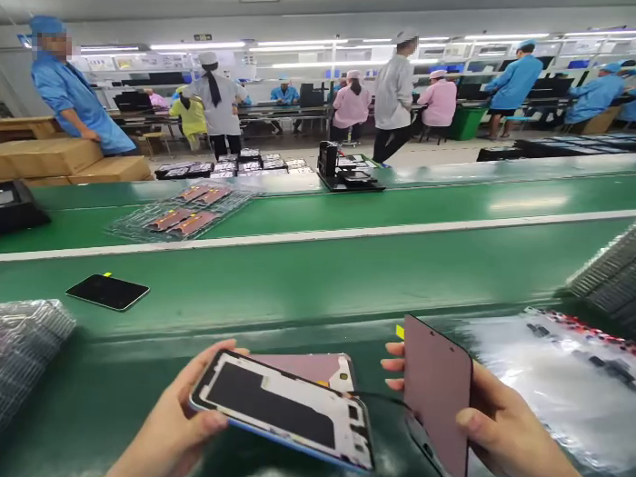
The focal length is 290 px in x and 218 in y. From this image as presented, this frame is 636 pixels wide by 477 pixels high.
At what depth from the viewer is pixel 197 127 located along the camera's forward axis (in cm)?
360.0

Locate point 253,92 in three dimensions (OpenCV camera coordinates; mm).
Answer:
(-1014, -3041, 4167)

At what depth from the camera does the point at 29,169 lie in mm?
1544

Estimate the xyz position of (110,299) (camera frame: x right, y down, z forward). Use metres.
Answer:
(-0.410, 0.160, 0.529)

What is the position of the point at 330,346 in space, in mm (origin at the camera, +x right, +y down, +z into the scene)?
(16, 217, 460)

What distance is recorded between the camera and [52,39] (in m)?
1.483

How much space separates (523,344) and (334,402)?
0.332 m

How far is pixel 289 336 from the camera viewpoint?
0.466 meters

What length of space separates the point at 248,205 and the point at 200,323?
0.530m

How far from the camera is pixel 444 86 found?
3.779 m

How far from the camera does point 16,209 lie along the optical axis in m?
0.713

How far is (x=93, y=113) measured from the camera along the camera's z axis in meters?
1.824

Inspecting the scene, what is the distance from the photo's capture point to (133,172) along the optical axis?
6.032 feet

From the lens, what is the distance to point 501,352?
1.533ft
